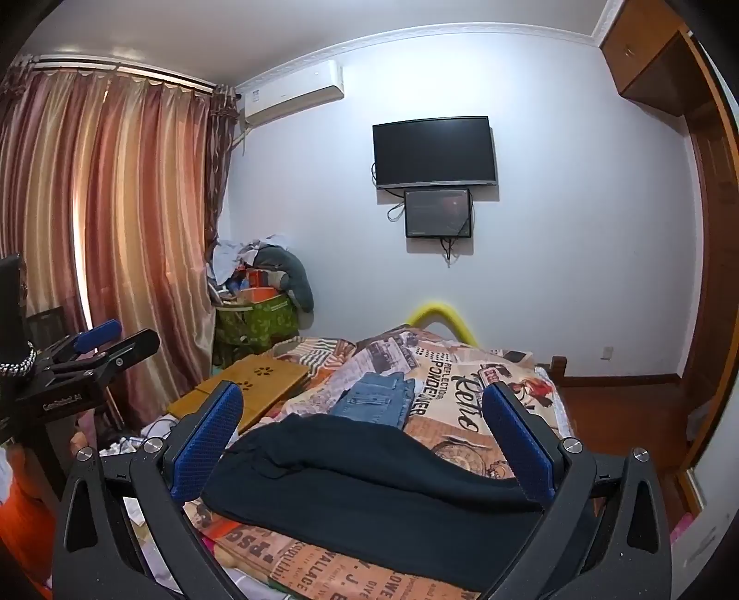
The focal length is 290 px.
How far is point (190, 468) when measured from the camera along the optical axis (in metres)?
0.07

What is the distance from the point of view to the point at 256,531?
0.989ft

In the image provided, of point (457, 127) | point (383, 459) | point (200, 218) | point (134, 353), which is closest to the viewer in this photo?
point (134, 353)

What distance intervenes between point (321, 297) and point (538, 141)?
1.81m

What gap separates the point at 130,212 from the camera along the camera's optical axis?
4.068ft

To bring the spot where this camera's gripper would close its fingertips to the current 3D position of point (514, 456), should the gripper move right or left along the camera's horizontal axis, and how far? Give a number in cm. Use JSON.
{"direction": "right", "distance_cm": 5.4}

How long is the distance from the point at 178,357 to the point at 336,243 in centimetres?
132.6

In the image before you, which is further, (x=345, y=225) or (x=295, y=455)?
(x=345, y=225)

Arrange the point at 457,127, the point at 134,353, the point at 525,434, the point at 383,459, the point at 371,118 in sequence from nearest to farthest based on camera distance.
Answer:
the point at 525,434
the point at 134,353
the point at 383,459
the point at 457,127
the point at 371,118

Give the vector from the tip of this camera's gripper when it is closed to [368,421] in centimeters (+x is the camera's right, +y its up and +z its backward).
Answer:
(1.5, -22.3, -47.6)

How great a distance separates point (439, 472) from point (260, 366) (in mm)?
890

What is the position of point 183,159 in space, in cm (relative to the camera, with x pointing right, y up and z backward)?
(-130.4, 107.4, -158.0)

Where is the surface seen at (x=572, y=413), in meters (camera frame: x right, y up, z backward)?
(1.226, -0.625, -1.230)

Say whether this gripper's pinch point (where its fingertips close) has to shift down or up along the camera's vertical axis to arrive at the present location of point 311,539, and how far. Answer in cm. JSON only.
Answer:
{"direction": "down", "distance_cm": 29.1}

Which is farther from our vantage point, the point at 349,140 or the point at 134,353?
the point at 349,140

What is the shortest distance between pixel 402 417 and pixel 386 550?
1.099 ft

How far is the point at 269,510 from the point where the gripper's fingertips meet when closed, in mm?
397

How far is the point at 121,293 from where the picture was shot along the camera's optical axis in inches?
47.40

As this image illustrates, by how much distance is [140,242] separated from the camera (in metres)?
1.32

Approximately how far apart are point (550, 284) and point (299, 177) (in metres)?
1.83

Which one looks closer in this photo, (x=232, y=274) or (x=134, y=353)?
(x=134, y=353)

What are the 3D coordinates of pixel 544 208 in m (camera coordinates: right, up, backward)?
(1.073, 0.573, -1.339)

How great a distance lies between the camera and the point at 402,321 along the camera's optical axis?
1843mm

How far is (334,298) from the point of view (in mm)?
1989

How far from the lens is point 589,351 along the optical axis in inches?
54.98

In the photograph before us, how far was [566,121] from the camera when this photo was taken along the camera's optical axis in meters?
1.12

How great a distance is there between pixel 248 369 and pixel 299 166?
149.2 cm
